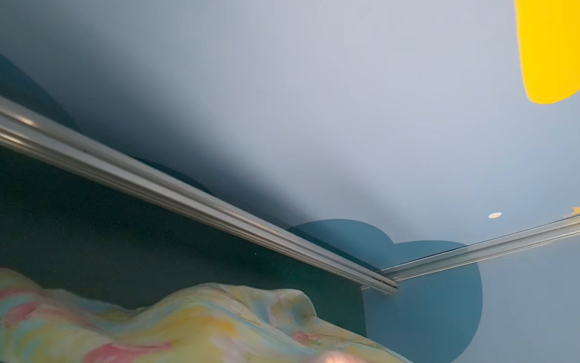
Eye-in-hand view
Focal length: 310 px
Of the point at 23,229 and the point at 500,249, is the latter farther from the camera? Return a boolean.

true

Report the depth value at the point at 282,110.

0.355 meters

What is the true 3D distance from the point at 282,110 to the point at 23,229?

0.306 meters

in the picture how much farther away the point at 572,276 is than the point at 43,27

0.335 meters

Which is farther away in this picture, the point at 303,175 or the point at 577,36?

the point at 303,175

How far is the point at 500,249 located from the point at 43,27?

0.867 meters

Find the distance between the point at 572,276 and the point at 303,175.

0.638 meters

